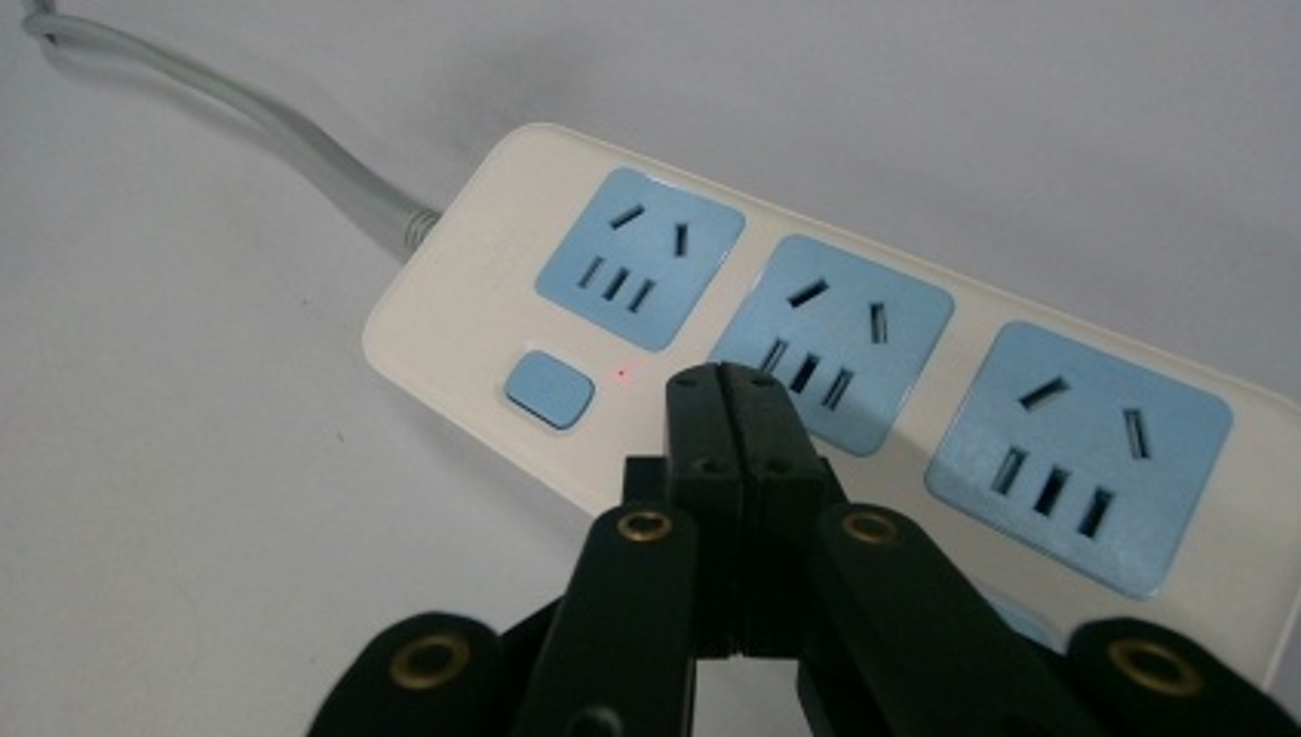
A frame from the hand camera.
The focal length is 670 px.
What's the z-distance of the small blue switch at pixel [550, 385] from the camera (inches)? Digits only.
5

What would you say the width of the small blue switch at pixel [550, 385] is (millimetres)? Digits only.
12

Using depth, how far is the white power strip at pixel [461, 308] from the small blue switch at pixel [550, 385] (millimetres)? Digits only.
28

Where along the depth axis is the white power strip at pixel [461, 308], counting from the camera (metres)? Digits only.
0.14

